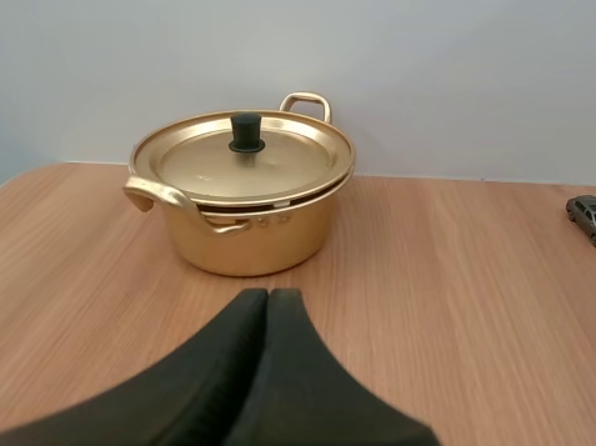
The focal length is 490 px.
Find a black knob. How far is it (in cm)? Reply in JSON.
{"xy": [246, 124], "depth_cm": 36.2}
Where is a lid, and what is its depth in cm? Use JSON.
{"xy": [258, 156], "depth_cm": 36.5}
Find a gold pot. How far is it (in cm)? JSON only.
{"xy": [246, 184], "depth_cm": 33.2}
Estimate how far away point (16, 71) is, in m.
0.482
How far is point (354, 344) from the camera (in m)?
0.303
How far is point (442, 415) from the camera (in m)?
0.259
